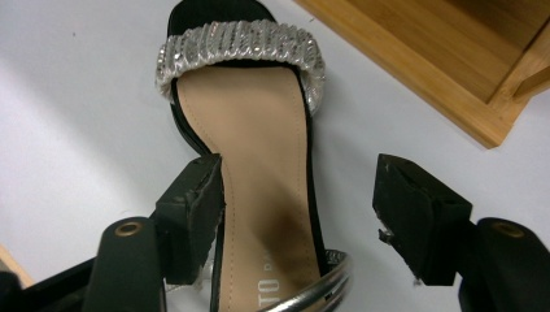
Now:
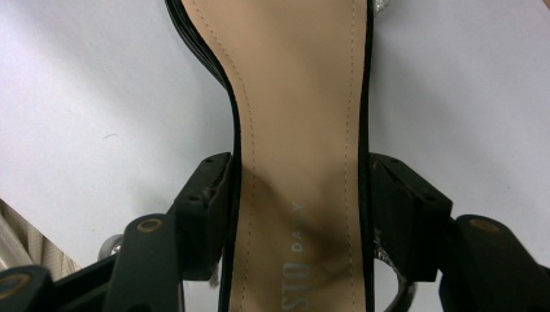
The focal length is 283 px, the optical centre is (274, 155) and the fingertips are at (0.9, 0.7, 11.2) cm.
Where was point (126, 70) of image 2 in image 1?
[143, 163]
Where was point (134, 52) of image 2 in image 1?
[149, 150]
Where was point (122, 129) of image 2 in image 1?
[135, 206]
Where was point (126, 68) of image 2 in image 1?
[143, 161]
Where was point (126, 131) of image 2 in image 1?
[138, 208]
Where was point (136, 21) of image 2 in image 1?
[153, 130]
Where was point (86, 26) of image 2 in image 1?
[117, 136]
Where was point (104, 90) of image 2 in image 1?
[125, 178]
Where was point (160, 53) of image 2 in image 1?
[168, 150]
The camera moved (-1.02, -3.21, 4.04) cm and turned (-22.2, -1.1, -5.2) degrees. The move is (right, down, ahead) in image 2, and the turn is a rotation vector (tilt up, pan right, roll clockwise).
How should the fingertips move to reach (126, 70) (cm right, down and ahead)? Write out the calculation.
Same point in image 1: (143, 163)
Lens distortion: small
Without the rotation = (143, 163) rotated by (22.2, 1.1, 5.2) degrees = (145, 36)
Parallax in y = 36 - 70 = -34 px
Pixels from centre = 36 - 155 = -119 px
Depth = (focal length · move down - pixels from centre · move ahead) / parallax = (283 · (-3.21) - (-119) · 4.04) / (-34) = (-908.43 - (-480.76)) / (-34) = -427.67 / (-34) = 12.6 cm
Right of the camera = (x - centre x) · depth / focal length = (126 - 274) · 12.6 / 283 = -6.6 cm
Down from the camera = (y - centre y) · depth / focal length = (70 - 155) · 12.6 / 283 = -3.8 cm
From the fingertips = (right, down, depth) - fingertips = (-6.6, -3.8, 12.6) - (0.9, 0.7, 11.2) = (-7.5, -4.5, 1.4) cm
Between the fingers? no
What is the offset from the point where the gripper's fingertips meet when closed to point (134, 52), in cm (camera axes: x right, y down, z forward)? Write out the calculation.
Same point in image 1: (149, 150)
Lens distortion: small
Without the rotation = (149, 150) rotated by (22.2, 1.1, 5.2) degrees = (150, 22)
Parallax in y = 22 - 52 = -30 px
Pixels from centre = 22 - 155 = -133 px
Depth = (focal length · move down - pixels from centre · move ahead) / parallax = (283 · (-3.21) - (-133) · 4.04) / (-30) = (-908.43 - (-537.32)) / (-30) = -371.11 / (-30) = 12.4 cm
Right of the camera = (x - centre x) · depth / focal length = (134 - 274) · 12.4 / 283 = -6.1 cm
Down from the camera = (y - centre y) · depth / focal length = (52 - 155) · 12.4 / 283 = -4.5 cm
From the fingertips = (right, down, depth) - fingertips = (-6.1, -4.5, 12.4) - (0.9, 0.7, 11.2) = (-7.0, -5.2, 1.2) cm
Between the fingers? no
